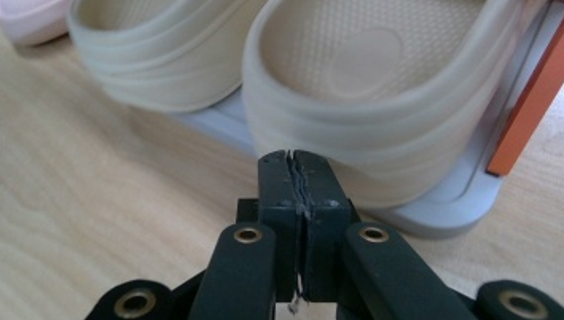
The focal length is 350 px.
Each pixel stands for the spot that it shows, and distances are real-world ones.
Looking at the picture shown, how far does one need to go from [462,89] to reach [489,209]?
6.4 centimetres

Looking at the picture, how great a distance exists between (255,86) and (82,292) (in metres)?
0.120

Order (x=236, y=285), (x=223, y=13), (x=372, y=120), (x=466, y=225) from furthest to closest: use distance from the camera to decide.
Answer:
(x=223, y=13) → (x=466, y=225) → (x=372, y=120) → (x=236, y=285)

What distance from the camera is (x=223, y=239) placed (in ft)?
0.226

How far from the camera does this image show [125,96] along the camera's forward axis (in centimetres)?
16.2

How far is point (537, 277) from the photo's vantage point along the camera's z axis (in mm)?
125

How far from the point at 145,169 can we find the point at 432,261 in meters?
0.139

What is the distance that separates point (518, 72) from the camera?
158mm

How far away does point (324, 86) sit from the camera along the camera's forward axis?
0.135 metres

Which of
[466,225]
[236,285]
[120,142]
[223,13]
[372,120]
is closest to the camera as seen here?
[236,285]

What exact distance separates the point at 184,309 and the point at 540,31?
0.648 feet

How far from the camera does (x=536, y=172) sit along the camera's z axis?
14.5 centimetres

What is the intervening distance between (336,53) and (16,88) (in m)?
0.230

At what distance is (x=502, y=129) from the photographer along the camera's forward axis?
14.4 centimetres

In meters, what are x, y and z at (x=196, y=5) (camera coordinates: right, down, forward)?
(-0.035, -0.063, 0.139)

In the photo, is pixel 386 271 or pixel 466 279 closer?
pixel 386 271

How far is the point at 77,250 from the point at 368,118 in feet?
0.480

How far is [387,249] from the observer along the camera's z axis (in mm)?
68

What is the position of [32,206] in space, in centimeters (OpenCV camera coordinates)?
(-13.3, 2.5, 17.6)

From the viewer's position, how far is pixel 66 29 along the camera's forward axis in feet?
0.805

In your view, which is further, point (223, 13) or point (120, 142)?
point (120, 142)

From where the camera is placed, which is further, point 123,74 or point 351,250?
point 123,74

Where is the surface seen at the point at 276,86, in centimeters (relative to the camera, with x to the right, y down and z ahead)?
(-0.2, -2.3, 10.9)
